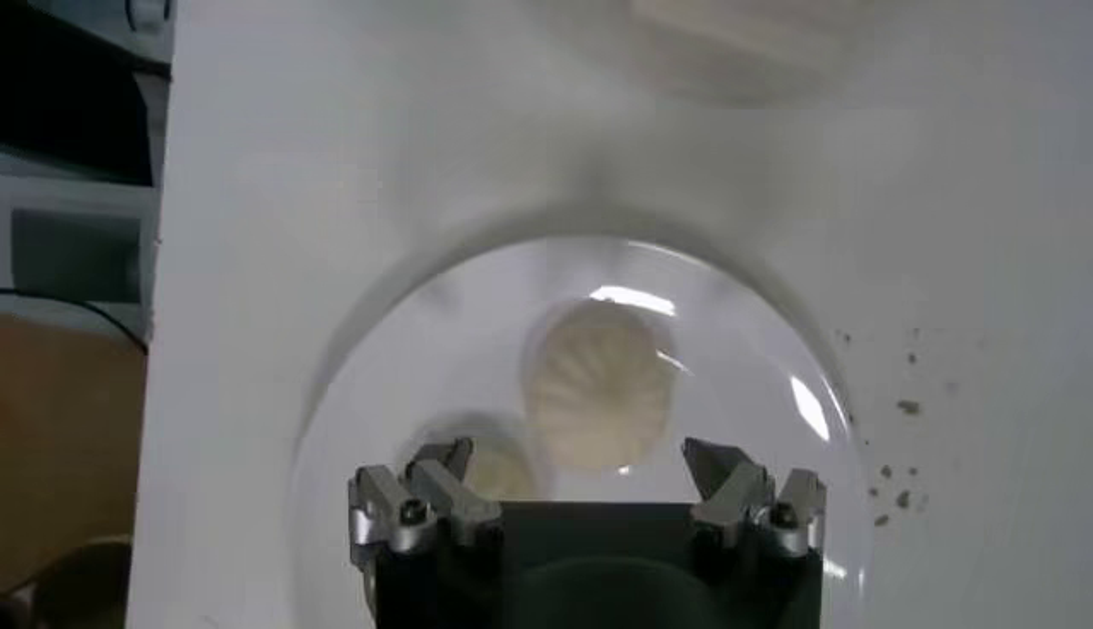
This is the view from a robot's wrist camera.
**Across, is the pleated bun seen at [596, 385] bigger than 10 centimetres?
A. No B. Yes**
A.

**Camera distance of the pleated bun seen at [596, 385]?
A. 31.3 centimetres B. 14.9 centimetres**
A.

